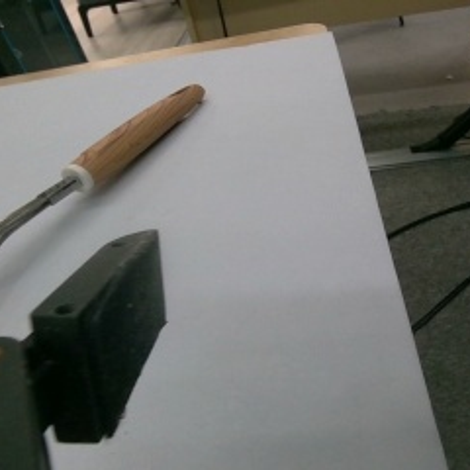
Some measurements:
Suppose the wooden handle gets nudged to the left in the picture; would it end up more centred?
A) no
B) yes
A) no
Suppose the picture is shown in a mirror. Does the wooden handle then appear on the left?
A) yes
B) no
B) no
